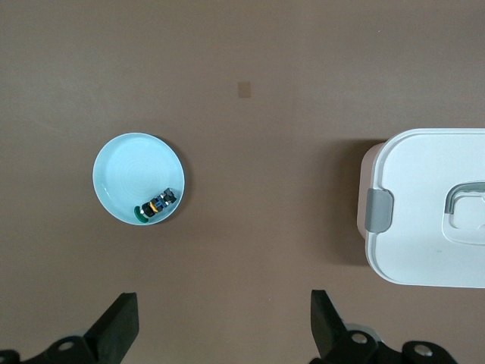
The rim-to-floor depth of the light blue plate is 0.016 meters.
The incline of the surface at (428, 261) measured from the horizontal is 0°.
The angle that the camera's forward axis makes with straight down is 9°.
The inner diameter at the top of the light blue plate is 0.174 meters.
